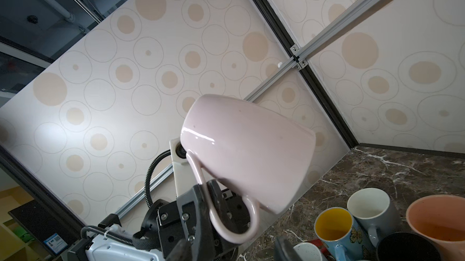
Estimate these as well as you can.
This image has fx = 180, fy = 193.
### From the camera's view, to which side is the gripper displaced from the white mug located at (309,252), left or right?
left

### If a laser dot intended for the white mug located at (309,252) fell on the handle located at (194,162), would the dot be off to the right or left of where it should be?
left

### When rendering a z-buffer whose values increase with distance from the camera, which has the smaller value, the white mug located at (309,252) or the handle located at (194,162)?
the handle

